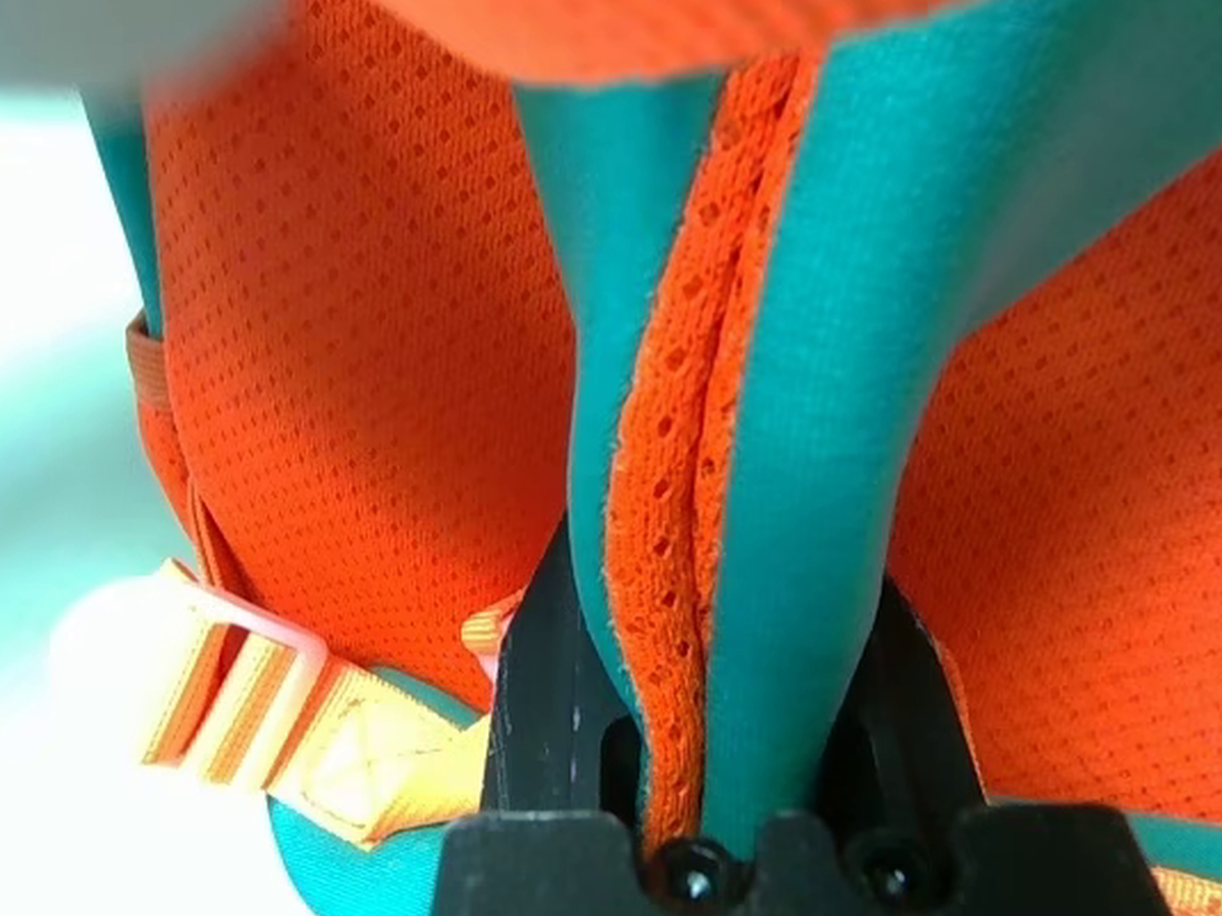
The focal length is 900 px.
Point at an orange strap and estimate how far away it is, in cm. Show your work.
Location: (277, 716)
Endpoints: (234, 785), (309, 633)
Size in pixels = √((309 - 234)² + (785 - 633)²) = 169 px
Real size ≈ 2.6 cm
Distance from the camera = focal length × real size / size in pixels = 900 × 2.6 / 169 = 13.8 cm
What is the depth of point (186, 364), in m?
0.13
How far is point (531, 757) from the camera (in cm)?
7.5
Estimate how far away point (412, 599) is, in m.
0.14
